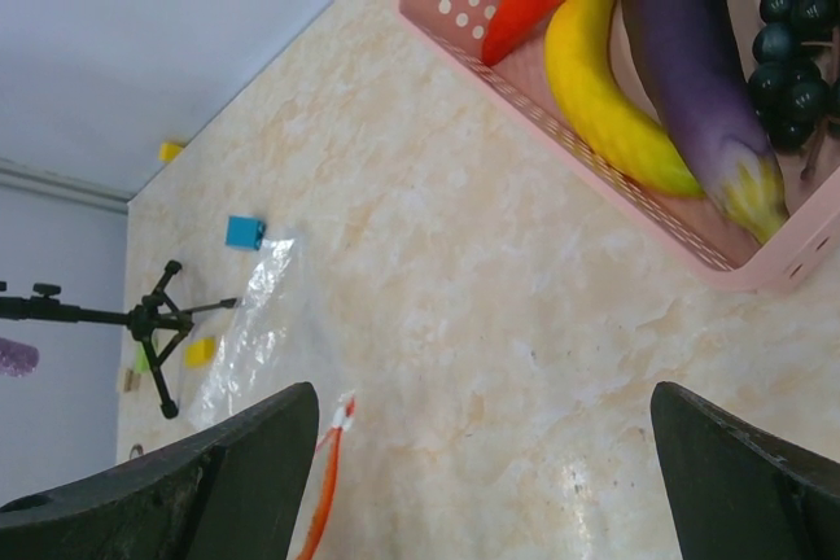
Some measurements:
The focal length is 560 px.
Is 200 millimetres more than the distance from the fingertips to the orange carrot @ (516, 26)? No
